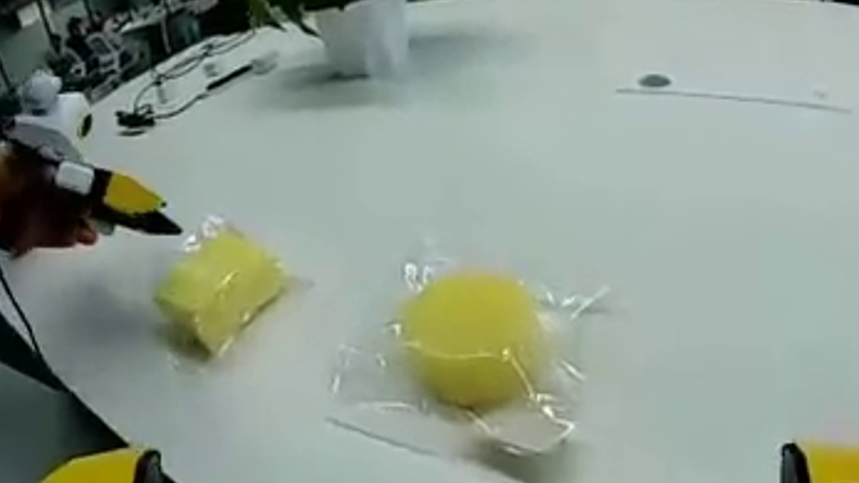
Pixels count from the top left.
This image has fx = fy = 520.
I need the width of the round yellow sample @ <471, 333>. Use centimetres. Just the number. Answer: 7.3
How much distance separates the camera from the round yellow sample @ <471, 333>, in centimetres? Just the number. Answer: 27.6
From where this photo was taken, how far away is the yellow silicone block @ <224, 283>, in centimetres? Just the number. Answer: 35.3
